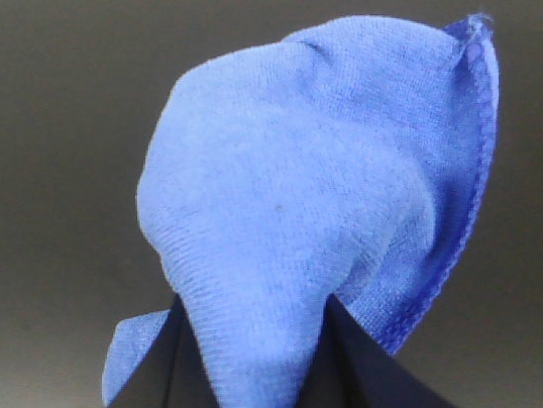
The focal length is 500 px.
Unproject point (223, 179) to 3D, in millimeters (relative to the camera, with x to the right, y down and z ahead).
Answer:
(-10, -5, 106)

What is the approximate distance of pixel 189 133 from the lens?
0.365ft

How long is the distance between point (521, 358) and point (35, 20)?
43.3 centimetres

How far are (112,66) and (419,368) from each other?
1.012 feet

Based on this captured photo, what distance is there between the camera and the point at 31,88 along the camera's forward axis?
38.1 cm

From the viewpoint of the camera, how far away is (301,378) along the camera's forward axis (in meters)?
0.088

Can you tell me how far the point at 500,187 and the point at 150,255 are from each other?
240mm

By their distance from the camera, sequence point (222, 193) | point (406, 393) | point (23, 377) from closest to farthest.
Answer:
1. point (406, 393)
2. point (222, 193)
3. point (23, 377)

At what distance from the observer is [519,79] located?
38.2 centimetres

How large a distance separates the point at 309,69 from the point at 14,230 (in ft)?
0.925

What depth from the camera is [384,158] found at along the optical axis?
0.412 feet

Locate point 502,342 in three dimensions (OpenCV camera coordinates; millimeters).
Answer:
(137, 83, 306)

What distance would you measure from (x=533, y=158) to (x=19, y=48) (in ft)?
1.306

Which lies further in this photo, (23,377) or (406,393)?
(23,377)

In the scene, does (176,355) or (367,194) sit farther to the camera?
(367,194)

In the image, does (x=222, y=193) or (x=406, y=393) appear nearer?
(x=406, y=393)

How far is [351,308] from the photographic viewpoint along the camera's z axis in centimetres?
13.5

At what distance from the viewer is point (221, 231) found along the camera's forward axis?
0.101 meters

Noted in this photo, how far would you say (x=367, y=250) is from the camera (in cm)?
11.8

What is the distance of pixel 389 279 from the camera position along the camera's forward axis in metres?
0.139

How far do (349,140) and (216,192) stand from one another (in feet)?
0.125

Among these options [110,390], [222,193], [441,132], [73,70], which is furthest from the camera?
[73,70]

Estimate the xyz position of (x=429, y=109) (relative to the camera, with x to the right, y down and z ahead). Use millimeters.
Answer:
(45, -27, 143)
